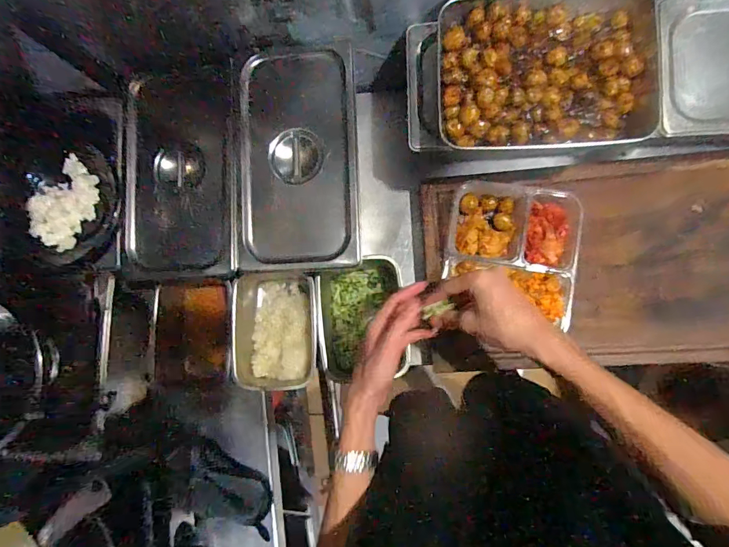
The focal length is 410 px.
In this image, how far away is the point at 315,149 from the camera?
1.891 ft

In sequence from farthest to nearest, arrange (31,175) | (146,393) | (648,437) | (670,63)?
(146,393), (31,175), (670,63), (648,437)

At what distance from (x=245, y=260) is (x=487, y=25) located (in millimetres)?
433

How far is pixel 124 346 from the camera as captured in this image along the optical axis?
629 millimetres

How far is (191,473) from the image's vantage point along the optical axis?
686mm

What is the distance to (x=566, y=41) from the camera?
52.3 cm

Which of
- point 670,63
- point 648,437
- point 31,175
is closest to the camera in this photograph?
point 648,437

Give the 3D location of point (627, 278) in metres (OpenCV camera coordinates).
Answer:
(0.422, 0.008, 0.660)

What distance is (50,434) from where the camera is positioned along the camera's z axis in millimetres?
641

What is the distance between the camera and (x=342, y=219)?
563 mm

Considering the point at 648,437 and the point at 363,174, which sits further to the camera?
the point at 363,174

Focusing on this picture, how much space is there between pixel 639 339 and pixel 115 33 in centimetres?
88.7

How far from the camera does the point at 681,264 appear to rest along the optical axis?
0.627 meters

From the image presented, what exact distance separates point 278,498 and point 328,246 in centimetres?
45.4

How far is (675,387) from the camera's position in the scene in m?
0.632

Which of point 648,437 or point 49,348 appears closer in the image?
point 648,437

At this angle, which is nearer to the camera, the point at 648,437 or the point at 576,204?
the point at 648,437

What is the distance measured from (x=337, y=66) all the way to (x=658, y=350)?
25.44 inches

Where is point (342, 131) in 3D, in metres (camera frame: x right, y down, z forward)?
(-0.031, -0.197, 0.572)

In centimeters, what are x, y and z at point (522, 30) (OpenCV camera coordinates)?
(19.6, -30.2, 51.2)

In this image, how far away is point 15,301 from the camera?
22.69 inches

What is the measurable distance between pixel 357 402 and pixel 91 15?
1.956 ft

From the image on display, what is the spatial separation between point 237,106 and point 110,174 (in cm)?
22.0
